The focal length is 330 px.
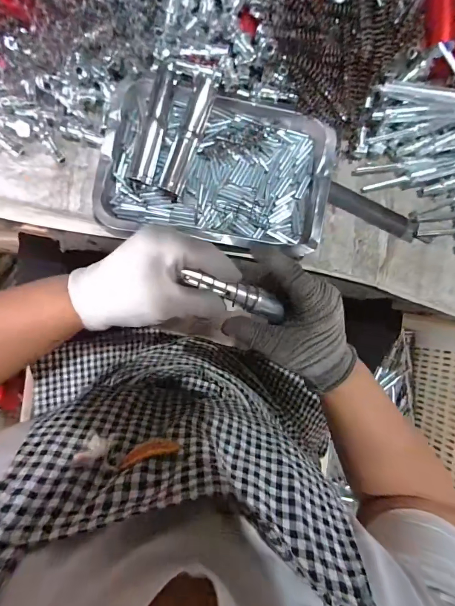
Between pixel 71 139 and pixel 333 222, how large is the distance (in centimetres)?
33.0

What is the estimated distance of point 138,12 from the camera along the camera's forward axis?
14.25 inches

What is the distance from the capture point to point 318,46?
357 millimetres

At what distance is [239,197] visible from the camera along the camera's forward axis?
399 millimetres

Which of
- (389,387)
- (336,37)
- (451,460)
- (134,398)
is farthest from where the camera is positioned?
(389,387)

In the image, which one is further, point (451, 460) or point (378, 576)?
point (451, 460)

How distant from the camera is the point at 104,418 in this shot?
26.8 cm

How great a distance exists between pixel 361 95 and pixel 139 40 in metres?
0.258

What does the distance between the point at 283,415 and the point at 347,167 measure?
36.5 cm

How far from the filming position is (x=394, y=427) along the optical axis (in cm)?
34.3

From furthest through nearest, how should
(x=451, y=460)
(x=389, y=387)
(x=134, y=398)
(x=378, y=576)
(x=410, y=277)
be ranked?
1. (x=389, y=387)
2. (x=451, y=460)
3. (x=410, y=277)
4. (x=134, y=398)
5. (x=378, y=576)

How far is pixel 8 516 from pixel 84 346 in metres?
0.337

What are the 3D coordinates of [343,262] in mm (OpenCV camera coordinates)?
(141, -49, 403)

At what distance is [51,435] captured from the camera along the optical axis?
241 millimetres

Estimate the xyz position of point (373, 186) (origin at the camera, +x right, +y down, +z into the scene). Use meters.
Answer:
(0.182, -0.146, 0.414)

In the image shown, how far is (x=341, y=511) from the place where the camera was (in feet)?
0.838

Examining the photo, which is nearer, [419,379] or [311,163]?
[311,163]

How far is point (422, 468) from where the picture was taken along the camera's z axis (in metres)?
0.334

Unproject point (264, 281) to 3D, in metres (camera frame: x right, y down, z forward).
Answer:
(0.035, -0.020, 0.313)

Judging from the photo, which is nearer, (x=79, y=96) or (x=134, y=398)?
(x=134, y=398)

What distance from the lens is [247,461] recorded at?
0.262m

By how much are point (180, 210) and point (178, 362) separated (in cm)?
19.2
